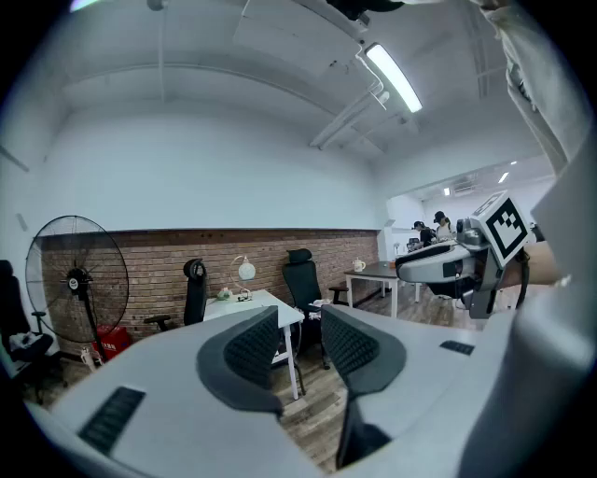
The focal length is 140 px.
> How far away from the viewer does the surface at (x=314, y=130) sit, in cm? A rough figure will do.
206 centimeters
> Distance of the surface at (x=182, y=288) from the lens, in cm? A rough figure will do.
106 centimeters
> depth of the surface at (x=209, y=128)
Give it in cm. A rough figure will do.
117 centimeters
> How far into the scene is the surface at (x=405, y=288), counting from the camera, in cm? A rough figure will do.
274 centimeters
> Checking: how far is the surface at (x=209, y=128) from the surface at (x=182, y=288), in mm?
1709 millimeters
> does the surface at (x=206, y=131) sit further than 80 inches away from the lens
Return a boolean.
false
